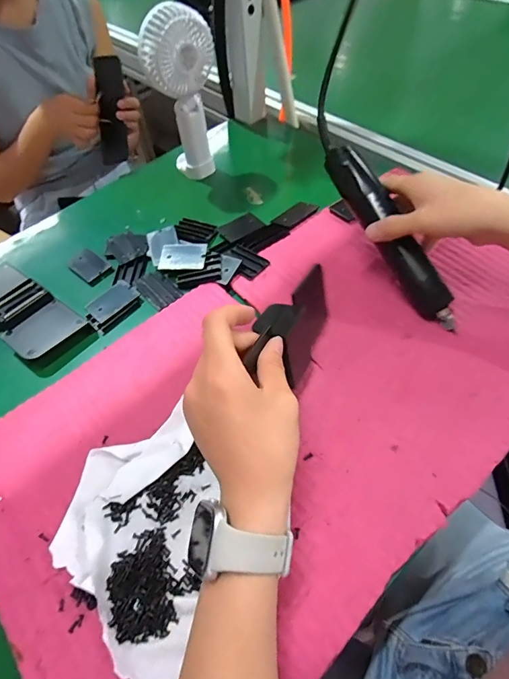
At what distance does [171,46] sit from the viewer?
45.0 cm

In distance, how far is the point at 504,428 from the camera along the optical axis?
335 millimetres

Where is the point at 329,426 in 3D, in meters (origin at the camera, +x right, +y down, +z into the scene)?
(0.065, 0.076, 0.345)

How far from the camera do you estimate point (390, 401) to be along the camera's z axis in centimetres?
35.9

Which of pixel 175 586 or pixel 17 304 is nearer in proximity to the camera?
pixel 175 586

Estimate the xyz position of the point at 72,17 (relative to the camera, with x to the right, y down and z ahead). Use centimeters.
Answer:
(-32.9, -58.2, 72.5)

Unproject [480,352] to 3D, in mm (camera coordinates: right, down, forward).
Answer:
(211, 13, 376)

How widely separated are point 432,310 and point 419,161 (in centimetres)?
29.2

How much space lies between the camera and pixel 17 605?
27.7 centimetres

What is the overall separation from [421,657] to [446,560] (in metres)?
0.135

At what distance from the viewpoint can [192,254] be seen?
46.8cm

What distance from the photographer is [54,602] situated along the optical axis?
0.915 feet

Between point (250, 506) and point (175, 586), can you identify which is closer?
point (250, 506)

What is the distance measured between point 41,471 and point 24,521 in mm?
41

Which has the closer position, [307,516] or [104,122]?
[307,516]

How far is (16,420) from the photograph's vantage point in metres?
0.370

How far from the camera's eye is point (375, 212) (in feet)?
1.353

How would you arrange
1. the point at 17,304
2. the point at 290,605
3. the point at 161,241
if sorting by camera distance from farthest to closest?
the point at 161,241
the point at 17,304
the point at 290,605

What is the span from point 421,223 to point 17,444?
0.417m

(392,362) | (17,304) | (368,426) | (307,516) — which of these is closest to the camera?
(307,516)

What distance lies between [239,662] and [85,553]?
14.0cm

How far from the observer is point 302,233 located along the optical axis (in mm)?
487

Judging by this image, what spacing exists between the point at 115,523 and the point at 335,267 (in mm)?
330
